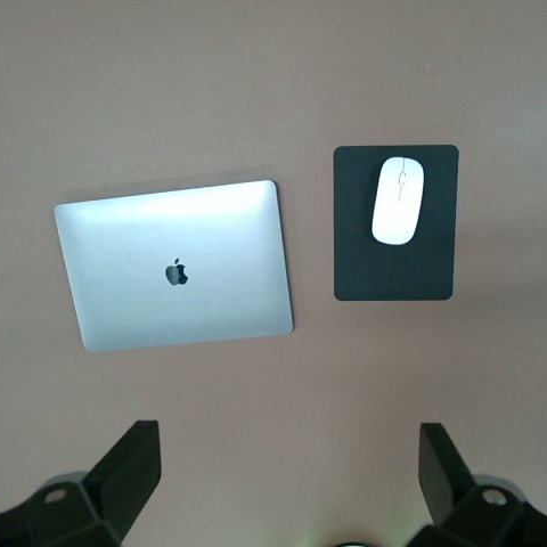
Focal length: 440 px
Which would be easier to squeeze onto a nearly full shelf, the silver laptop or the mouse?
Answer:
the mouse
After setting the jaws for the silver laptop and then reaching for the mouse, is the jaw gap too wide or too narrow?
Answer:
too wide
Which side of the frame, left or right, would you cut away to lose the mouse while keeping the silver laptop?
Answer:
right
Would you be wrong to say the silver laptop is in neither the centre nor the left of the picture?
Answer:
yes
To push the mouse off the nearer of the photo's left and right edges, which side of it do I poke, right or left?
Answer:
left
